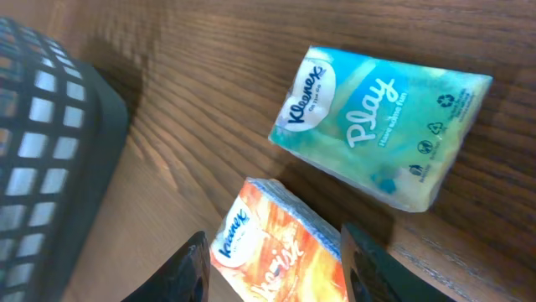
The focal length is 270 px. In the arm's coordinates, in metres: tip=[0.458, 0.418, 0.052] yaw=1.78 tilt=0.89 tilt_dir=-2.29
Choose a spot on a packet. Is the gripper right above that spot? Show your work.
Packet: at (276, 244)
Where the gripper would land: (305, 243)
Offset right in the image ≈ -0.015 m
Offset up in the image ≈ -0.001 m
Image right, in the arm's axes = (cos(yaw), sin(yaw)) = (cos(1.78), sin(1.78)) = (-0.208, 0.978)
Image up, in the arm's axes = (-sin(yaw), cos(yaw)) = (-0.978, -0.208)
Move = offset right × image right + offset up × image up = -0.015 × (-0.208, 0.978) + (-0.001) × (-0.978, -0.208) = (0.004, -0.014) m
Goal = tip + move = (0.458, 0.418) + (0.004, -0.014) = (0.462, 0.404) m
Length of the move = √(0.004² + (-0.014)²) = 0.015 m
Lined up (within 0.02 m)? 0.015 < 0.02, so yes
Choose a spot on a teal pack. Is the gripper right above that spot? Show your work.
Teal pack: at (377, 117)
Where the gripper would land: (305, 243)
Offset right in the image ≈ 0.036 m
Offset up in the image ≈ 0.049 m
Image right, in the arm's axes = (cos(yaw), sin(yaw)) = (cos(1.78), sin(1.78)) = (-0.208, 0.978)
Image up, in the arm's axes = (-sin(yaw), cos(yaw)) = (-0.978, -0.208)
Move = offset right × image right + offset up × image up = 0.036 × (-0.208, 0.978) + 0.049 × (-0.978, -0.208) = (-0.055, 0.025) m
Goal = tip + move = (0.458, 0.418) + (-0.055, 0.025) = (0.403, 0.443) m
Length of the move = √((-0.055)² + 0.025²) = 0.060 m
Lined up (within 0.02 m)? 0.060 ≥ 0.02, so no
